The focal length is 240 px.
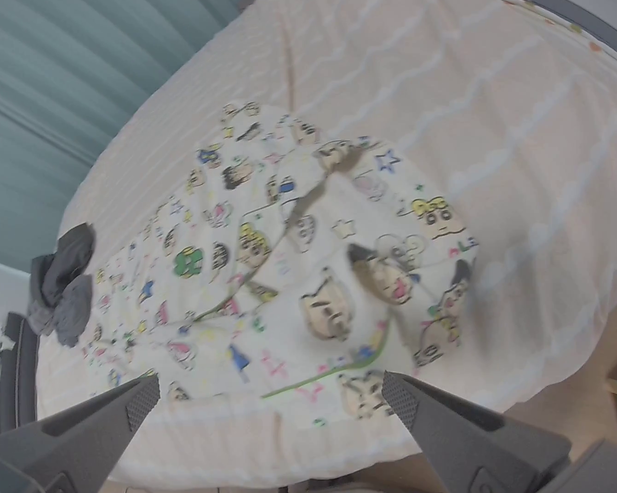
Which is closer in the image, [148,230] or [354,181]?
[354,181]

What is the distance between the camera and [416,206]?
207 millimetres

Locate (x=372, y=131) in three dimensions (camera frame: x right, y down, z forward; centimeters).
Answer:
(7.7, -13.2, 26.3)

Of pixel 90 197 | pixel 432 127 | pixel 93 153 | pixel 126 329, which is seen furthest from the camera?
pixel 93 153

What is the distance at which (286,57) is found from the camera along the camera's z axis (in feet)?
1.27

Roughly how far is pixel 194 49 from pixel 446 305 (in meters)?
1.67

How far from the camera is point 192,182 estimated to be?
33.7cm

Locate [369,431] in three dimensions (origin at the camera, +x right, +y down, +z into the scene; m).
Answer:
(0.054, 0.144, 0.159)

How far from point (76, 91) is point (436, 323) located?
184.4 centimetres

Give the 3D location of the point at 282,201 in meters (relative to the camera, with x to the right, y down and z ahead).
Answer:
(-0.026, -0.047, 0.247)

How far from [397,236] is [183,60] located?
1611 mm

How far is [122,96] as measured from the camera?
102.6 centimetres

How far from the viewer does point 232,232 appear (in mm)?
279

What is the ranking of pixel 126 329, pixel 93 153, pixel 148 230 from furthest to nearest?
pixel 93 153
pixel 148 230
pixel 126 329

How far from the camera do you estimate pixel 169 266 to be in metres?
0.31

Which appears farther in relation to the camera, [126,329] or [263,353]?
[126,329]

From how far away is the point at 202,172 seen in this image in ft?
1.10

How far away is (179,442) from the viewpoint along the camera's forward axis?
0.20 meters

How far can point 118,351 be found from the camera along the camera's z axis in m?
0.28

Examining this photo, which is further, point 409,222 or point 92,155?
point 92,155

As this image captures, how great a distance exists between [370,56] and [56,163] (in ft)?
6.40

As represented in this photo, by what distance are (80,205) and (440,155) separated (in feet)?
4.42

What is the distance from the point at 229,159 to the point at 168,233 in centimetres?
15.8
